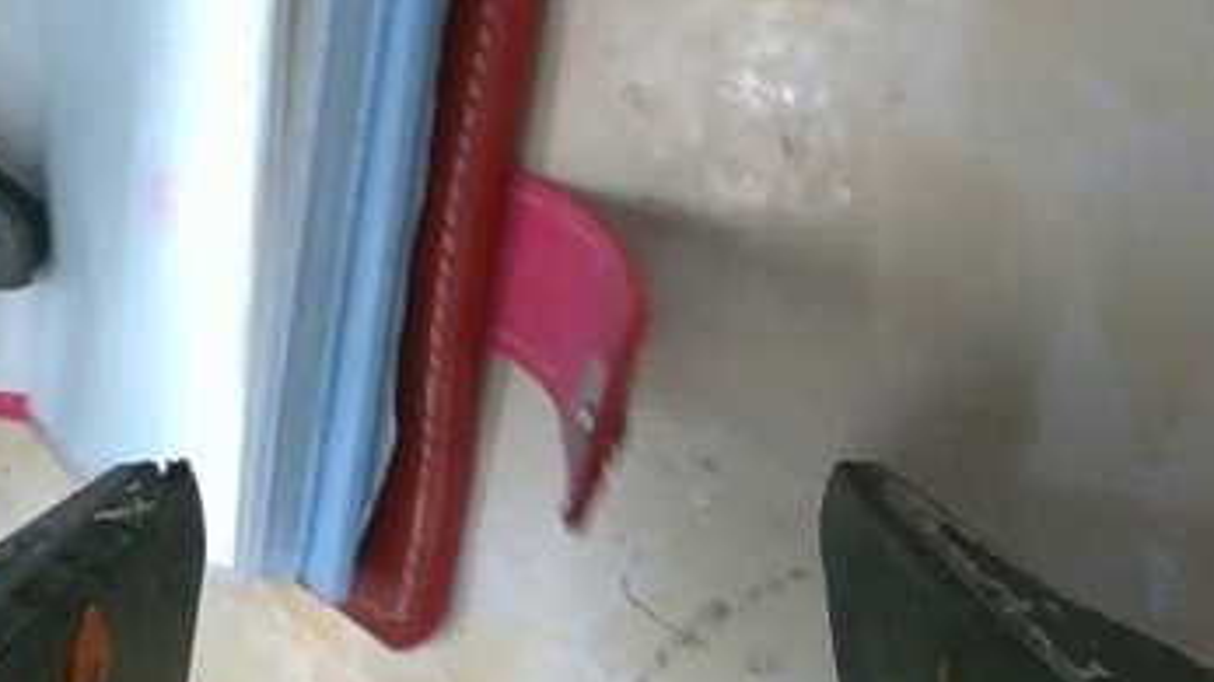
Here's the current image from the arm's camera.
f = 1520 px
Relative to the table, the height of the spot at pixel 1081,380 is 0 millimetres.
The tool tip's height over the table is 24 millimetres.
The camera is 133 millimetres above the table.
